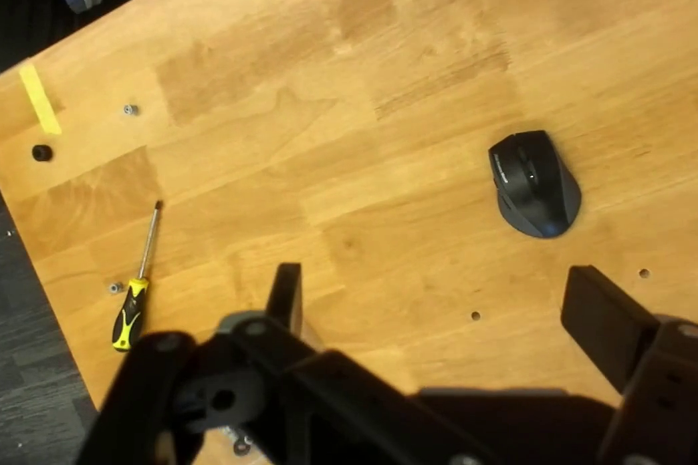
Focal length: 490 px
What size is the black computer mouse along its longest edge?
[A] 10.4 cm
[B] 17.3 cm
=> [A]
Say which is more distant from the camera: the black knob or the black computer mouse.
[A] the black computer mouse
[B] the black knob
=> [B]
